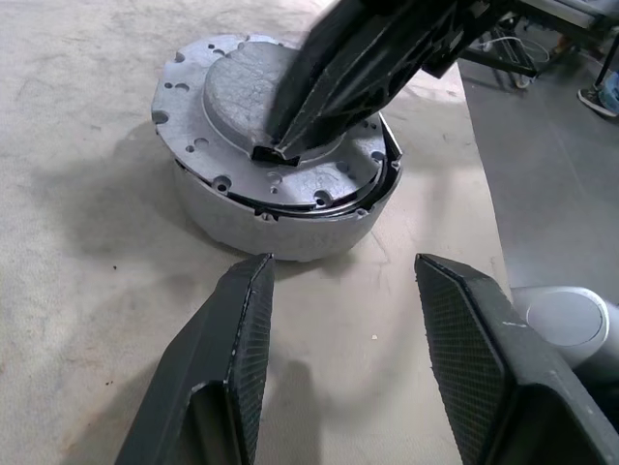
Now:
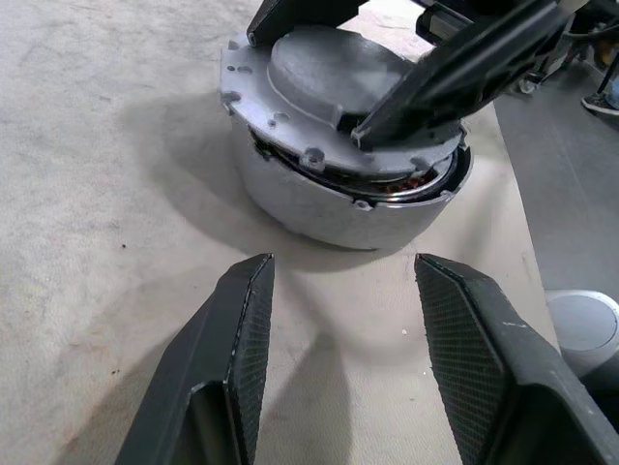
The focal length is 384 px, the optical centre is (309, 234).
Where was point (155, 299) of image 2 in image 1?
[144, 316]
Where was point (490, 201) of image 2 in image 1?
[463, 208]
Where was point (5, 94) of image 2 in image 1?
[3, 129]
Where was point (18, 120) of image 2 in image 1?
[16, 153]
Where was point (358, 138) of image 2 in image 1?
moved
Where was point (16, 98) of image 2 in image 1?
[14, 132]
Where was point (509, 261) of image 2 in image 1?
[479, 265]
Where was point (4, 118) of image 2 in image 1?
[3, 152]
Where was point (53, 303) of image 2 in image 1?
[52, 323]
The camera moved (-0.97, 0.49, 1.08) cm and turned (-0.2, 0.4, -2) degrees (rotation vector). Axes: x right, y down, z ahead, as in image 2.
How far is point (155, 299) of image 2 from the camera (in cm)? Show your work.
Same point in image 1: (144, 316)
Lens distortion: small
Without the rotation = (144, 316) rotated by (0.2, -0.4, 2) degrees = (138, 309)
Shift in x = 138 - 155 = -17 px
Pixels from centre = 138 - 309 = -171 px
Depth = (focal length · move right - pixels from centre · move ahead) / shift = (384 · (-0.97) - (-171) · 1.08) / (-17) = (-372.48 - (-184.68)) / (-17) = -187.8 / (-17) = 11.0 cm
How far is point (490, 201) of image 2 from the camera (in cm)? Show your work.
Same point in image 1: (463, 208)
Lens distortion: small
Without the rotation = (463, 208) rotated by (0.2, -0.4, 2) degrees = (461, 212)
Shift in x = 461 - 490 = -29 px
Pixels from centre = 461 - 309 = 152 px
Depth = (focal length · move right - pixels from centre · move ahead) / shift = (384 · (-0.97) - 152 · 1.08) / (-29) = (-372.48 - 164.16) / (-29) = -536.64 / (-29) = 18.5 cm
